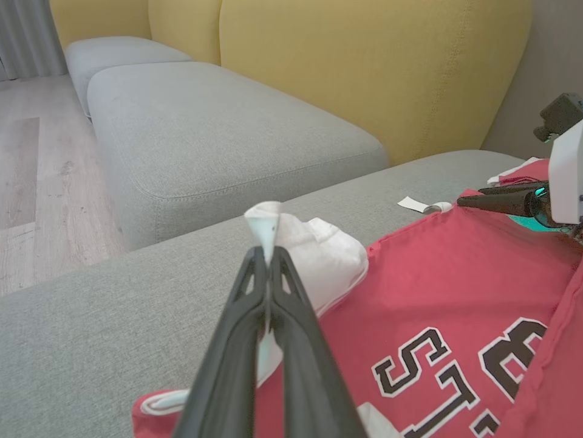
Between the point at (489, 323) and the yellow backrest seen at (363, 67), what's the distance?
about 700 mm
Range to the point at (146, 221)?
about 455 mm
How much greater is the camera distance to the point at (8, 62) than to the point at (185, 292)?
about 2060 mm
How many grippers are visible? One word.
Two
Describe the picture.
A gripper pinches white fabric beside a red garment with white lettering on a grey sofa with yellow backrests, while another gripper is at the right.
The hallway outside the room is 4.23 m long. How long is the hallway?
4.23 m
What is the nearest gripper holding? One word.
Fabric
How much distance separates the camera from the yellow backrest seen at (363, 67)?
about 764 mm
